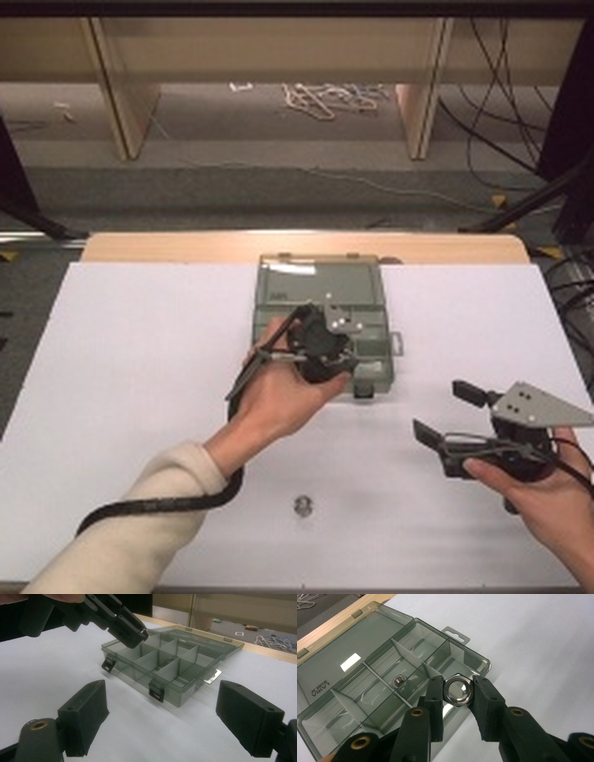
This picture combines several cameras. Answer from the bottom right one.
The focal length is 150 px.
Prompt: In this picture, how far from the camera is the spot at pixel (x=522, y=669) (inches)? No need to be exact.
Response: 8

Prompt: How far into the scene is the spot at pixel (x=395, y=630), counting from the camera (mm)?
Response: 263

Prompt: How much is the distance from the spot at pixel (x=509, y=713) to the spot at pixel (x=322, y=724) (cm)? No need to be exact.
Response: 23

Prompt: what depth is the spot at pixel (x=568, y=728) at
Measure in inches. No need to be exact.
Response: 7

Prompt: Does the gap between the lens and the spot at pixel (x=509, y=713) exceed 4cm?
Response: Yes.

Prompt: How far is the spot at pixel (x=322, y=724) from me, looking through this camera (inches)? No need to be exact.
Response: 8

